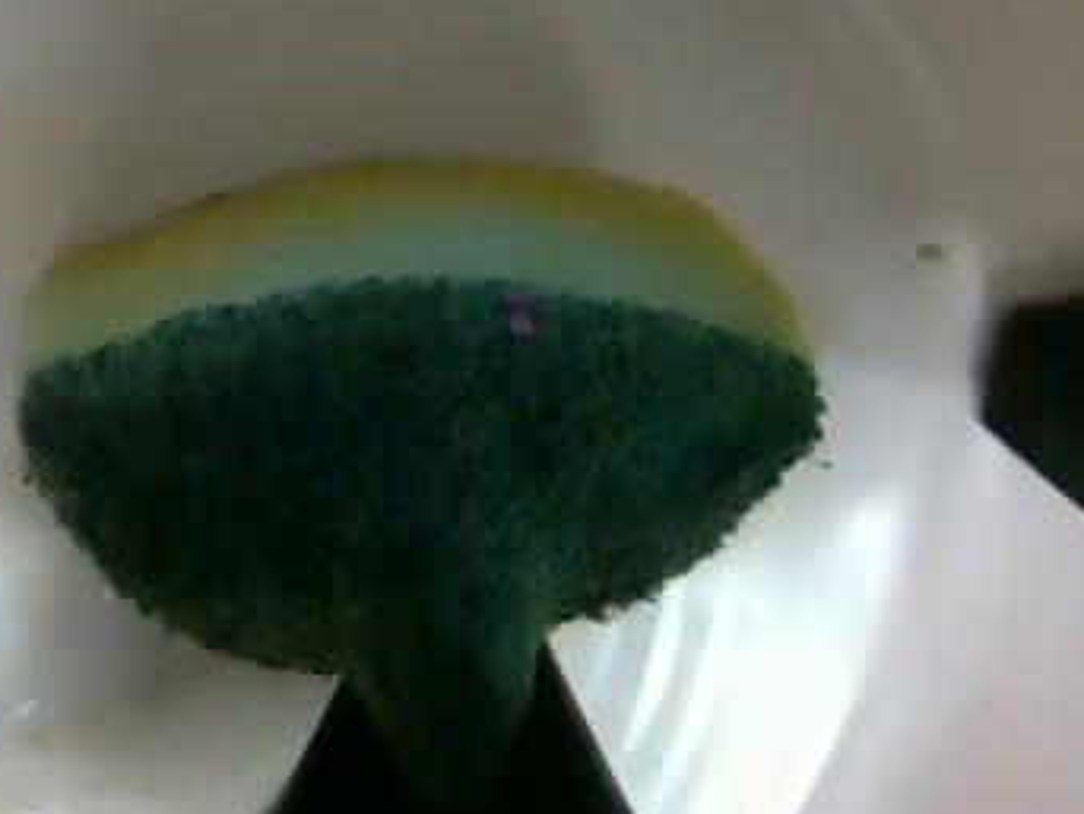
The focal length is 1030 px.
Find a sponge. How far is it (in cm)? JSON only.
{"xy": [419, 387], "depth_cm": 7.9}
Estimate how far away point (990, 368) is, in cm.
11.0
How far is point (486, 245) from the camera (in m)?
0.087
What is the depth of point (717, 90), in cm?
10.0
